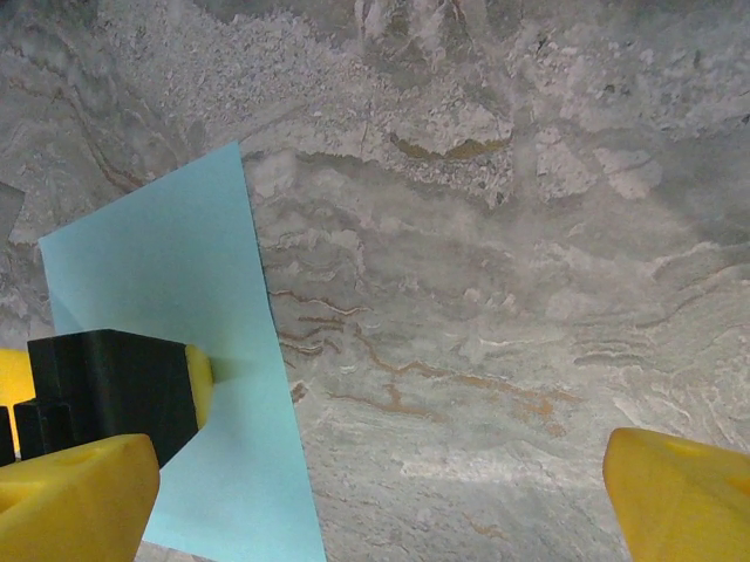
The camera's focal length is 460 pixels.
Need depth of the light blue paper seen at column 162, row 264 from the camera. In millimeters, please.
229 mm.
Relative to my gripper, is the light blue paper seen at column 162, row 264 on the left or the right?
Left.
